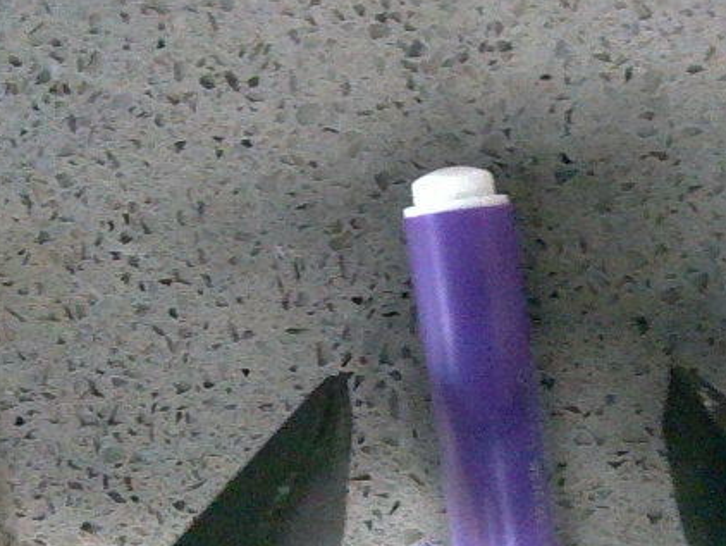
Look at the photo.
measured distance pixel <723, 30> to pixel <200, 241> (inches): 3.4
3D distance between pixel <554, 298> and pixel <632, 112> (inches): 1.2
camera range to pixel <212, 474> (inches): 4.6
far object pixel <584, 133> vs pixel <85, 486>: pixel <85, 486>
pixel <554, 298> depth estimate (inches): 4.0
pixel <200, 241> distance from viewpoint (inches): 4.4
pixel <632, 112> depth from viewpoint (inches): 3.9
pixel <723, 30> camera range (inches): 3.7
